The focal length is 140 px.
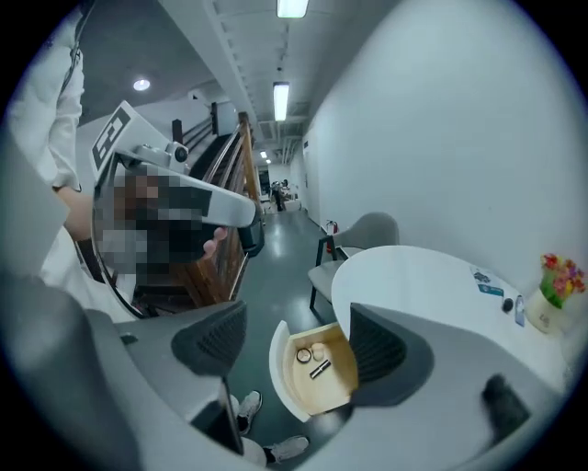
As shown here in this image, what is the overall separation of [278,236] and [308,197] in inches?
54.64

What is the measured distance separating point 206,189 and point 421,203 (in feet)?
2.92

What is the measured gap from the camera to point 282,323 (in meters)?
0.35

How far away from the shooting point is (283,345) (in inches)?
12.75

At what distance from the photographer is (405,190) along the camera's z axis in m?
0.69

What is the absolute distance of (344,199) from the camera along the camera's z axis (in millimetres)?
1555

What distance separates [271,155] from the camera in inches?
161.55

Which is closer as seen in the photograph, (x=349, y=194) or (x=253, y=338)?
(x=253, y=338)

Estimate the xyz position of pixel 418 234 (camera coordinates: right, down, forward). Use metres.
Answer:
(0.666, -0.007, 0.630)

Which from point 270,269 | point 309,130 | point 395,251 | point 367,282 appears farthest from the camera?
point 309,130

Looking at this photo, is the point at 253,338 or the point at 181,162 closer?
the point at 181,162

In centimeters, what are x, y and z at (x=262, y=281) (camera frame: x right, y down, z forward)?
(-41.9, 54.3, 154.6)

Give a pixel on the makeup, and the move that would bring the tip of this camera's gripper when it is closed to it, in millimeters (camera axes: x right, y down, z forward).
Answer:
(304, 354), offset (28, 343, 272)

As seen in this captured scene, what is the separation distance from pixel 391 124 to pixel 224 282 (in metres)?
1.79

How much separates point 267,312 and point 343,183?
5.212 feet

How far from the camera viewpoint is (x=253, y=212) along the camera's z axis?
10.6 cm

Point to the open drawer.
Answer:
(277,369)

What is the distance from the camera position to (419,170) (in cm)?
56.0

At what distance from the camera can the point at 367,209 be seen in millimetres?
1120
